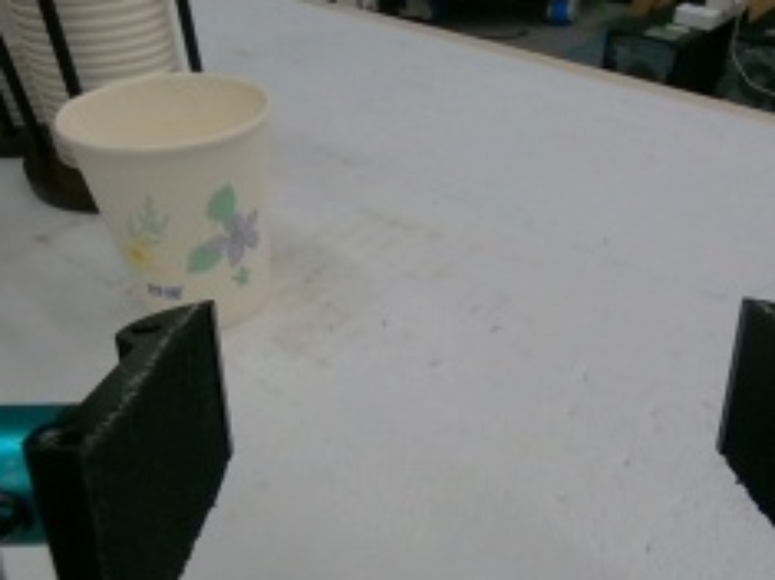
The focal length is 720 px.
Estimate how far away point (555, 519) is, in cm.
21.7
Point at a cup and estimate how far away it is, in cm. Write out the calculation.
Position in the image: (176, 189)
Edge pixels: (98, 201), (270, 197)
Span in pixels = sqrt((270 - 98)^2 + (201 - 197)^2) = 172 px
Physical span: about 5.9 cm
Depth = focal length * physical span / span in pixels = 720 * 5.9 / 172 = 24.7 cm
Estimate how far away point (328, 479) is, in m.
0.229
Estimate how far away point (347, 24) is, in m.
0.599
